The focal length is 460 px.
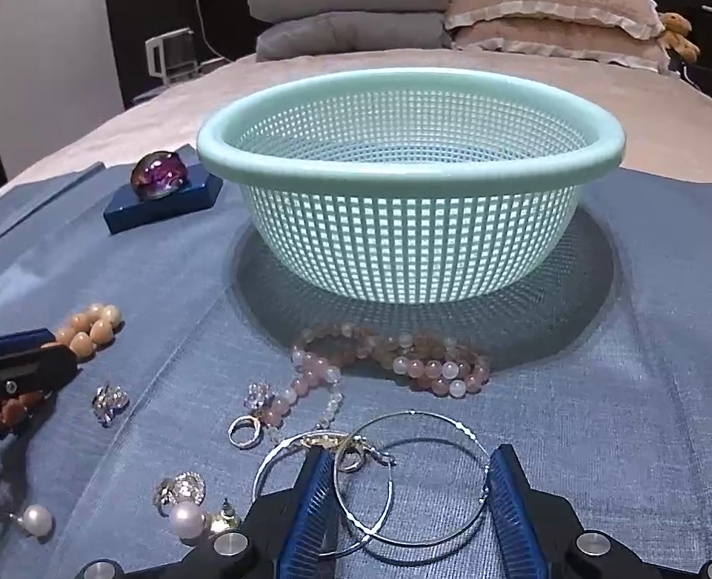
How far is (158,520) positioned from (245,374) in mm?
67

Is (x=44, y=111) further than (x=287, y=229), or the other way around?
(x=44, y=111)

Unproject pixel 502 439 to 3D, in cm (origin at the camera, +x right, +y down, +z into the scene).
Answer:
(4.7, 4.8, 13.5)

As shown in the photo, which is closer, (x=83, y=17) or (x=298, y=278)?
(x=298, y=278)

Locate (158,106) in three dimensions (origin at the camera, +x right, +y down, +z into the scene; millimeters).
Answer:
(-430, -401, 864)

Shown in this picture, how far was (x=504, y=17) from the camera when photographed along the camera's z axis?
113.1cm

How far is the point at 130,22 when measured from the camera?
5.508ft

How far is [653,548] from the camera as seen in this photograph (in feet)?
0.31

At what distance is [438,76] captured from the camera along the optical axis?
27.7cm

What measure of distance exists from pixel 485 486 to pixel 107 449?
0.14 m

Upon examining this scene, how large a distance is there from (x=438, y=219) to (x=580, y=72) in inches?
37.01

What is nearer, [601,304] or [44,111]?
[601,304]

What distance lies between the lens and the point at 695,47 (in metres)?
1.11

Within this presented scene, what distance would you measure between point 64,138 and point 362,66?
150.0cm

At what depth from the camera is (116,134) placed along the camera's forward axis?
27.11 inches

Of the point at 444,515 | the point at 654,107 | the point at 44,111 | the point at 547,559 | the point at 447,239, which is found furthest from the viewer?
the point at 44,111

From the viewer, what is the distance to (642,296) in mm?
188

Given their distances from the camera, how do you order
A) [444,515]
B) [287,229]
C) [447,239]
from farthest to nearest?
[287,229]
[447,239]
[444,515]

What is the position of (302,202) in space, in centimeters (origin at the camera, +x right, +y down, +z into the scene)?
(-1.8, -2.9, 15.2)

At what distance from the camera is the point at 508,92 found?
25.7 centimetres

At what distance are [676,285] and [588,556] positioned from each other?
0.621 ft

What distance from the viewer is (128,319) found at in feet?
0.70

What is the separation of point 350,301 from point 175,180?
17.5 centimetres
